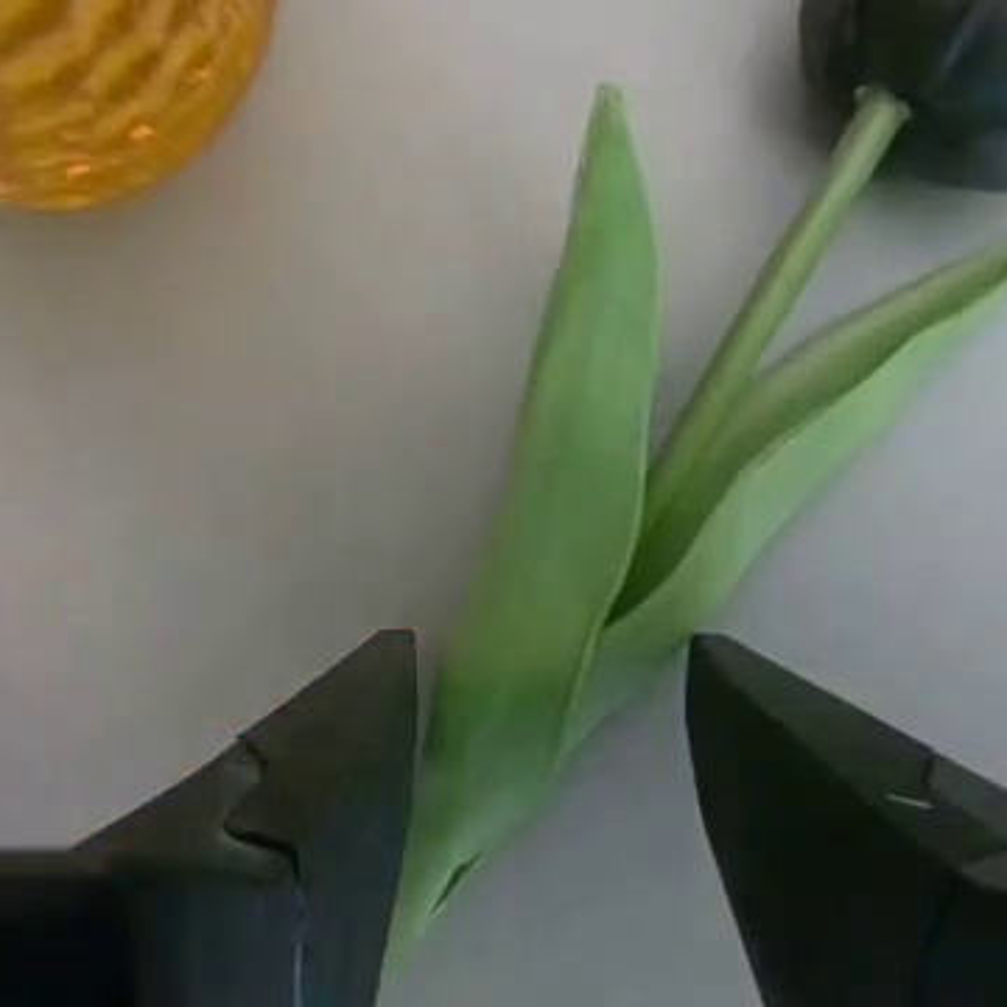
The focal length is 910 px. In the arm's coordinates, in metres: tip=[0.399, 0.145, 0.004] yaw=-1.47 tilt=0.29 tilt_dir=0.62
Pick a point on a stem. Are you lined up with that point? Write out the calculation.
Stem: at (882, 113)
Where the gripper would land: (561, 660)
Gap right in the image ≈ 0.031 m
Gap up in the image ≈ 0.059 m
Image right, in the arm's axes = (cos(yaw), sin(yaw)) = (cos(-1.47), sin(-1.47)) = (0.101, -0.995)
Image up, in the arm's axes = (-sin(yaw), cos(yaw)) = (0.995, 0.101)
Move = gap right × image right + gap up × image up = 0.031 × (0.101, -0.995) + 0.059 × (0.995, 0.101) = (0.062, -0.025) m
Goal = tip + move = (0.399, 0.145) + (0.062, -0.025) = (0.461, 0.120) m
Distance to move = √(0.062² + (-0.025)²) = 0.067 m
Lined up (within 0.02 m)? 0.067 ≥ 0.02, so no
